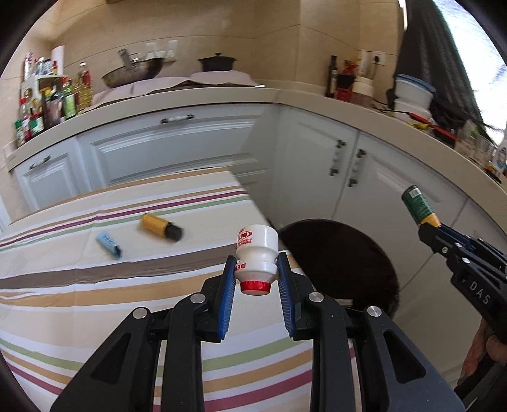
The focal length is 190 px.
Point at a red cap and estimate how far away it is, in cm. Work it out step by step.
Position in the image: (255, 288)
Opposite edges: (240, 287), (270, 287)
Span in pixels = 270 − 240 = 30 px
Real span ≈ 1.6 cm
Distance from the camera = focal length × real span ÷ span in pixels = 190 × 1.6 ÷ 30 = 10.1 cm
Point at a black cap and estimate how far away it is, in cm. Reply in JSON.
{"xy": [173, 232], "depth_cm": 24.6}
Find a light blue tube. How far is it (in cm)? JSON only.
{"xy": [109, 244], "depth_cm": 20.8}
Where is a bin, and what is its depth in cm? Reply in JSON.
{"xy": [342, 254], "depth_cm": 41.7}
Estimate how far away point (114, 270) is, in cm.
19.6
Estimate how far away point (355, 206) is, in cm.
53.7
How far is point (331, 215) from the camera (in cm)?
64.2
